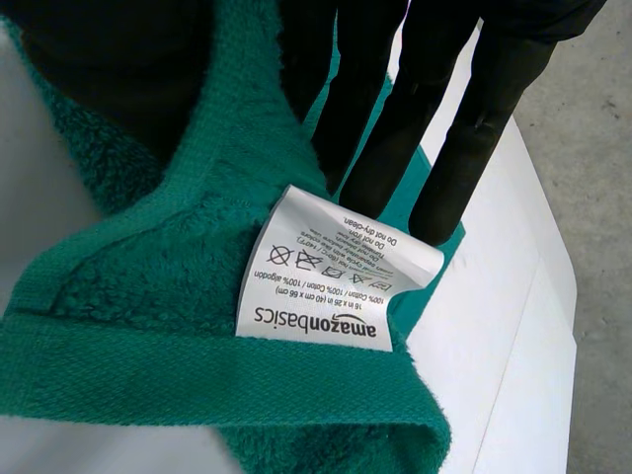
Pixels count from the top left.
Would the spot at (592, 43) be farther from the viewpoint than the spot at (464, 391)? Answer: yes
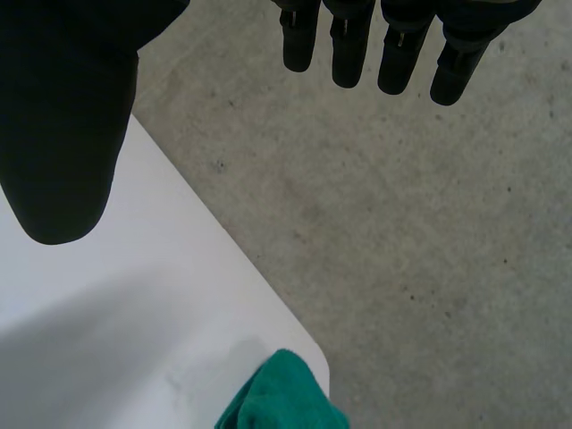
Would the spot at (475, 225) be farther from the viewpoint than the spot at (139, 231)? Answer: yes
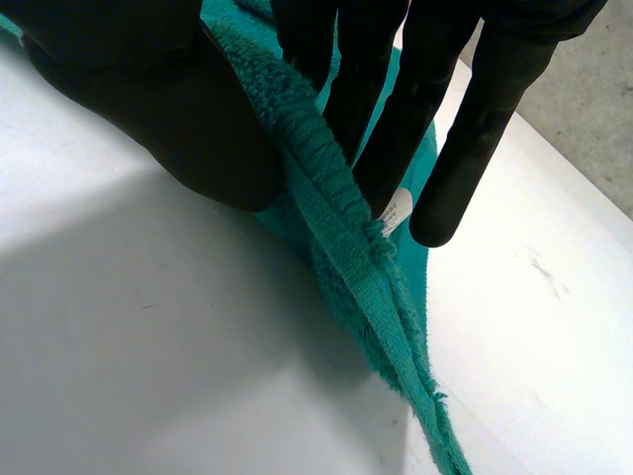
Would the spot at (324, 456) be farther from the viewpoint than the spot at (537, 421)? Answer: no
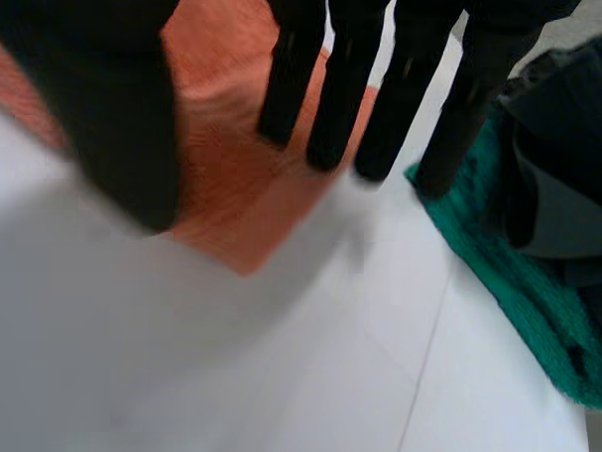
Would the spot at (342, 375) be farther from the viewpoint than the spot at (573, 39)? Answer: no
